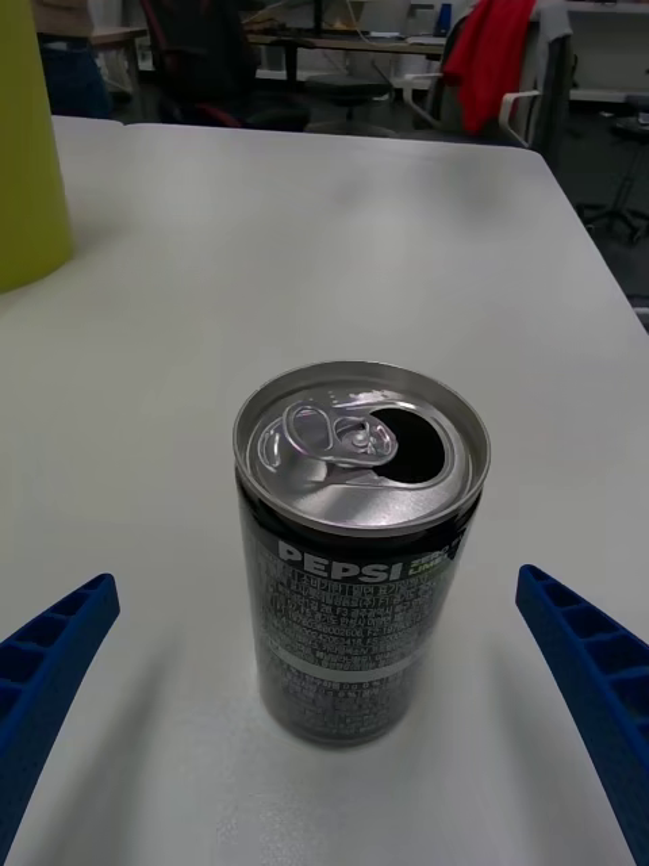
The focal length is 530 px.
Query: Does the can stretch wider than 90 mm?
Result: Nope
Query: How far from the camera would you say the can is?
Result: Approx. 94 mm
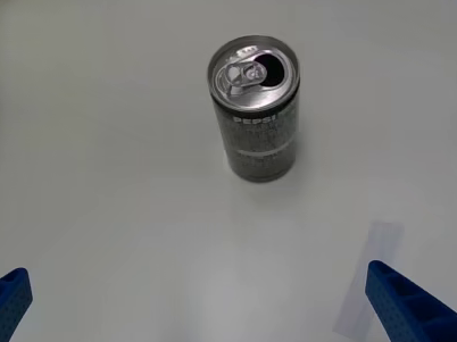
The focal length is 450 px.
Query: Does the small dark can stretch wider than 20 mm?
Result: Yep
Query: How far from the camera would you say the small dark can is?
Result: Approx. 244 mm
